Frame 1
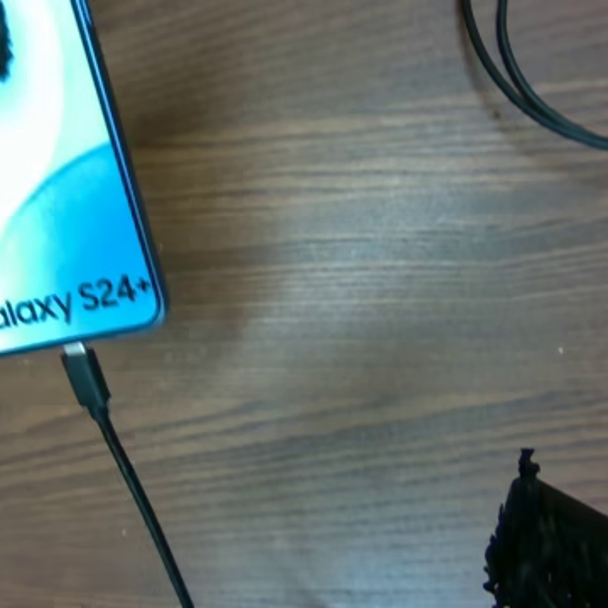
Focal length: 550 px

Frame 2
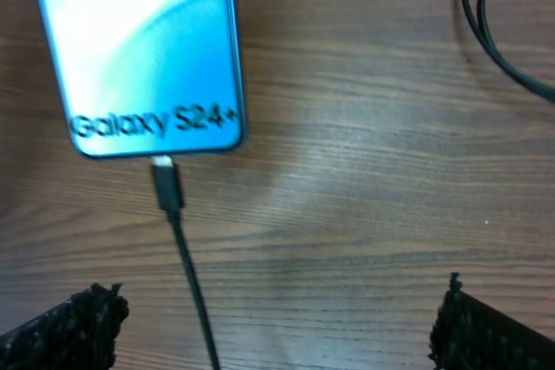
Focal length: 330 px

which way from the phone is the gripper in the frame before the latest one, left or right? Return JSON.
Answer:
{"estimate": "right"}
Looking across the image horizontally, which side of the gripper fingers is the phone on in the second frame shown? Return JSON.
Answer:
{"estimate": "left"}
